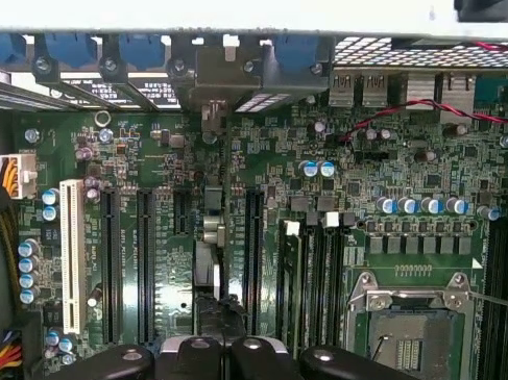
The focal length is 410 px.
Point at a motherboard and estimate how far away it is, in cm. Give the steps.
Location: (344, 233)
Endpoints: (20, 225), (488, 252)
Size in the image = √((488 − 20)² + (252 − 225)²) = 469 px
Real size ≈ 27.4 cm
Distance = focal length × real size ÷ size in the image = 410 × 27.4 ÷ 469 = 24.0 cm
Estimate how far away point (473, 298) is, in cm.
24.0
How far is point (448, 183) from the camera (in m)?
0.235
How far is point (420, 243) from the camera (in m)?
0.237
